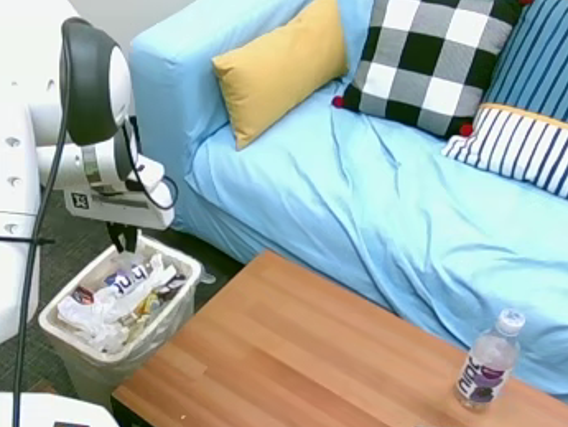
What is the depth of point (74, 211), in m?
1.159
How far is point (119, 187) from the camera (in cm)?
105.6
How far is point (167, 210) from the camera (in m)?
1.094
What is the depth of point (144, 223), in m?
1.112
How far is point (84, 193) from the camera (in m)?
1.125
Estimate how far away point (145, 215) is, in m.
1.099
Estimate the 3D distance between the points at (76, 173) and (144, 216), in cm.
19.3
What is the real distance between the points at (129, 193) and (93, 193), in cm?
8.9
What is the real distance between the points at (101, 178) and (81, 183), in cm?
3.1
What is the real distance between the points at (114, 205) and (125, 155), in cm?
19.1
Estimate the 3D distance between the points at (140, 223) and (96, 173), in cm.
19.1
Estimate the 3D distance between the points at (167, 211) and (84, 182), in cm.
18.7
